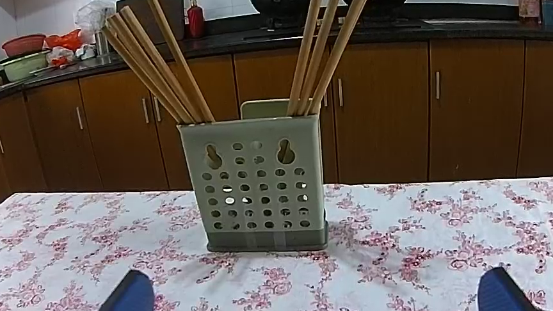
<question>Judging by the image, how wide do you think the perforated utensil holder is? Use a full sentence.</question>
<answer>The real width of the perforated utensil holder is roughly 12.8 cm.</answer>
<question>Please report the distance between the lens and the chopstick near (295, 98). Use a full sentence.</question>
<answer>In camera coordinates, the chopstick near (295, 98) has a depth of 33.0 cm.</answer>
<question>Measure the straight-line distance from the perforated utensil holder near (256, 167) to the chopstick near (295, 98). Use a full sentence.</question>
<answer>The real-world distance between the perforated utensil holder near (256, 167) and the chopstick near (295, 98) is approximately 7.7 cm.</answer>
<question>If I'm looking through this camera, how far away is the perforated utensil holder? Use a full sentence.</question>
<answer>The estimated depth of the perforated utensil holder from the camera is 36.3 cm.</answer>
